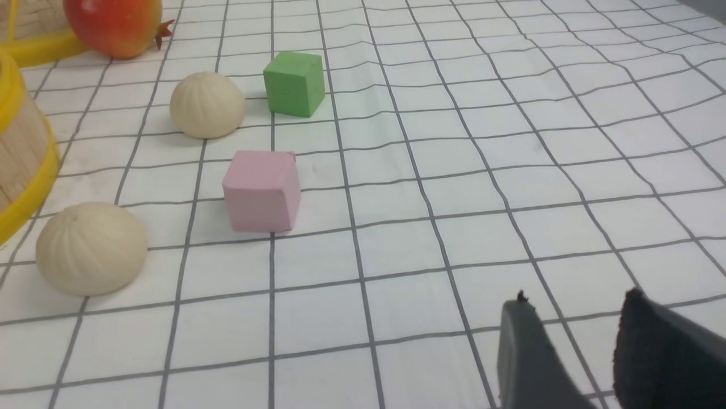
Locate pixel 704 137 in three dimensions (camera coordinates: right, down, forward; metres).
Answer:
(0.230, -0.053, 0.360)

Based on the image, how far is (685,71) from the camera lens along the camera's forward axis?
42.4 centimetres

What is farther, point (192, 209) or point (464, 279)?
point (192, 209)

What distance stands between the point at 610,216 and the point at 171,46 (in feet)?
1.33

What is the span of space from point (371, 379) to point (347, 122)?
211 mm

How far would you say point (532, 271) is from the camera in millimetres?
279

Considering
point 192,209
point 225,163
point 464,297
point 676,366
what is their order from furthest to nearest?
point 225,163 → point 192,209 → point 464,297 → point 676,366

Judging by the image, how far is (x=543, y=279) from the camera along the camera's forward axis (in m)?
0.28

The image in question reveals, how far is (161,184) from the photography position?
0.34m

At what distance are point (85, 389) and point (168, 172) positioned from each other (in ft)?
0.51

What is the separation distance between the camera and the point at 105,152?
0.37 metres

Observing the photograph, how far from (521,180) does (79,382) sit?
0.27m

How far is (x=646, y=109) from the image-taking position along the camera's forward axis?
1.276 ft

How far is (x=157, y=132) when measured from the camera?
1.254 ft

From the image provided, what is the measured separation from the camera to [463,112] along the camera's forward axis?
0.39 meters

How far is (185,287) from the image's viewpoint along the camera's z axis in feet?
0.91

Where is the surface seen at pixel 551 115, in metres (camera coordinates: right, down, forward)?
(0.133, -0.074, 0.388)

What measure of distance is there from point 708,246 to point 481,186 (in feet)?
0.43

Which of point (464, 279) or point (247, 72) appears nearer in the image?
point (464, 279)

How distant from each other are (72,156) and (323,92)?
0.19 meters

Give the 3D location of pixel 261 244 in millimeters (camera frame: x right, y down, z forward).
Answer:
(-65, 18, 299)

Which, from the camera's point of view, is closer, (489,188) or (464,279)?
(464,279)

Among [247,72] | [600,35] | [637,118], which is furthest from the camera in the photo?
[600,35]
